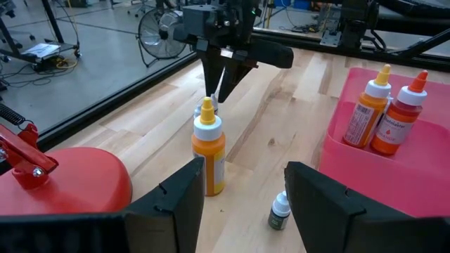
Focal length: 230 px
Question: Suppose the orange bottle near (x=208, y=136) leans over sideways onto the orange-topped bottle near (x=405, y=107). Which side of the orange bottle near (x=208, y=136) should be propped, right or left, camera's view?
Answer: right

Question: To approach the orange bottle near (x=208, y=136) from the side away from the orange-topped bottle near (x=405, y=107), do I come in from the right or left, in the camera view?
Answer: left

